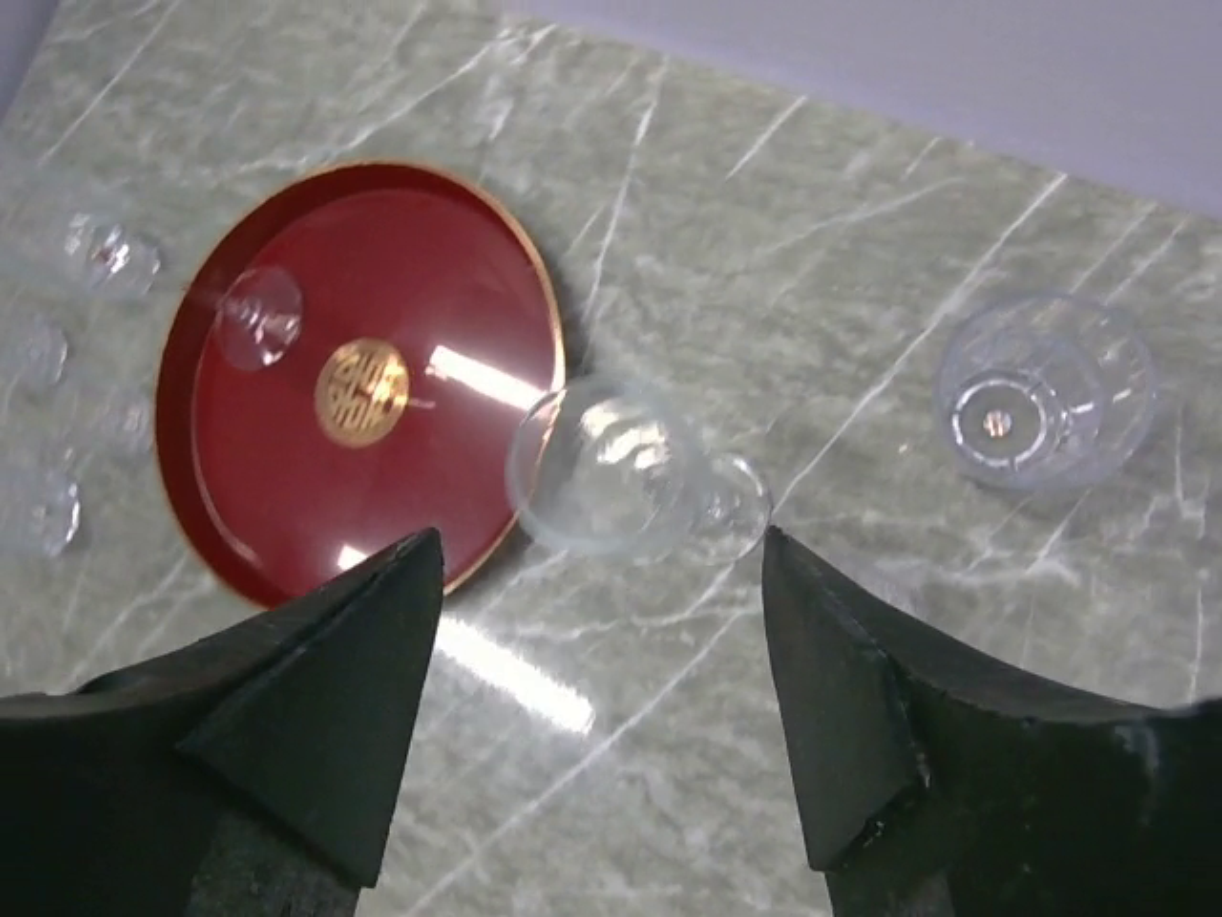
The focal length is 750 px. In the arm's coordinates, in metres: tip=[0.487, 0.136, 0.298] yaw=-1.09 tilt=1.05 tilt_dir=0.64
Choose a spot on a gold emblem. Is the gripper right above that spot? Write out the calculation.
Gold emblem: pixel (363, 381)
Spot straight below the gripper: (756, 562)
Gap right in the image ≈ -0.253 m
Gap up in the image ≈ 0.118 m
Image right, in the arm's axes = (cos(yaw), sin(yaw)) = (cos(-1.09), sin(-1.09)) = (0.462, -0.887)
Image up, in the arm's axes = (-sin(yaw), cos(yaw)) = (0.887, 0.462)
Move = gap right * image right + gap up * image up = -0.253 * (0.462, -0.887) + 0.118 * (0.887, 0.462) = (-0.012, 0.279) m
Target = tip + move = (0.487, 0.136) + (-0.012, 0.279) = (0.475, 0.415) m
Distance to move = sqrt((-0.012)^2 + 0.279^2) = 0.279 m
Lined up (within 0.02 m)? 0.279 >= 0.02, so no
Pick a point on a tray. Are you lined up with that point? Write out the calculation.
Tray: pixel (291, 478)
Spot straight below the gripper: (756, 562)
Gap right in the image ≈ -0.307 m
Gap up in the image ≈ 0.054 m
Image right, in the arm's axes = (cos(yaw), sin(yaw)) = (cos(-1.09), sin(-1.09)) = (0.462, -0.887)
Image up, in the arm's axes = (-sin(yaw), cos(yaw)) = (0.887, 0.462)
Move = gap right * image right + gap up * image up = -0.307 * (0.462, -0.887) + 0.054 * (0.887, 0.462) = (-0.094, 0.297) m
Target = tip + move = (0.487, 0.136) + (-0.094, 0.297) = (0.393, 0.433) m
Distance to move = sqrt((-0.094)^2 + 0.297^2) = 0.312 m
Lined up (within 0.02 m)? 0.312 >= 0.02, so no
